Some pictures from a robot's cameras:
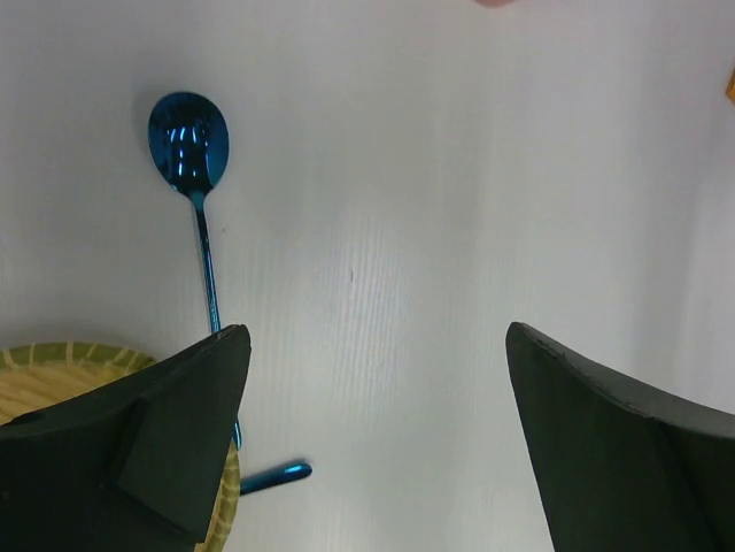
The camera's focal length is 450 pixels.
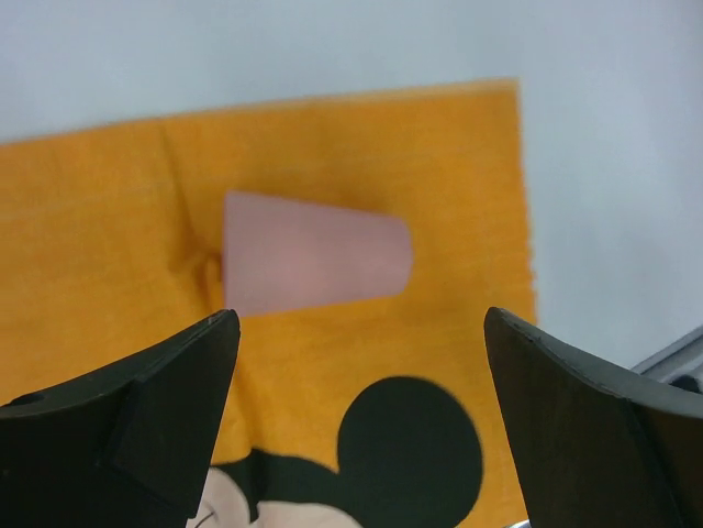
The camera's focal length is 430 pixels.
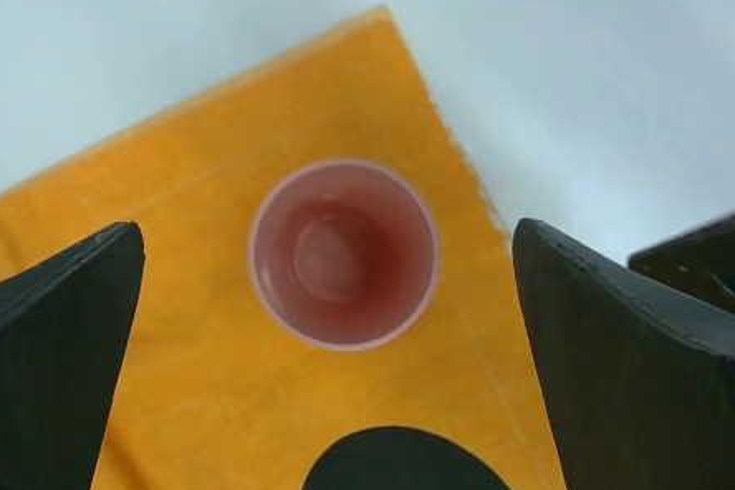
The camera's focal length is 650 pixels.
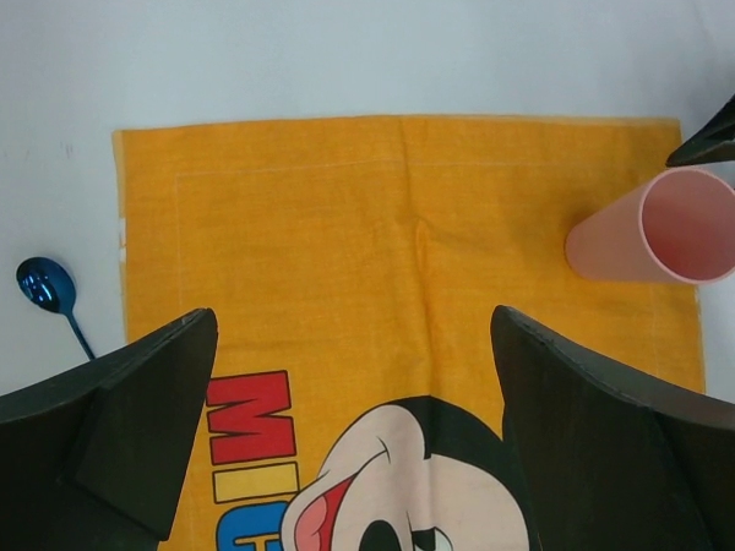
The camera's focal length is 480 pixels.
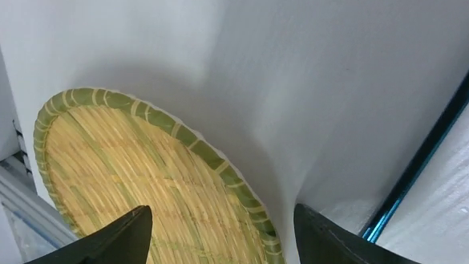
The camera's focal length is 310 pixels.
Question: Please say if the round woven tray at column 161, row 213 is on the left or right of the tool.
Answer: Left

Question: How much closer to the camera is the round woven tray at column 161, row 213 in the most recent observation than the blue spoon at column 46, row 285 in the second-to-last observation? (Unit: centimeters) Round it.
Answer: 23cm

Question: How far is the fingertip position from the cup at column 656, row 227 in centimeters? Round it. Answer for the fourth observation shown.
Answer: 39cm

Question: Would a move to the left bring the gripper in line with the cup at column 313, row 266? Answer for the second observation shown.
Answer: Yes

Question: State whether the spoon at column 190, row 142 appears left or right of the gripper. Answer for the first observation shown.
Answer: Left

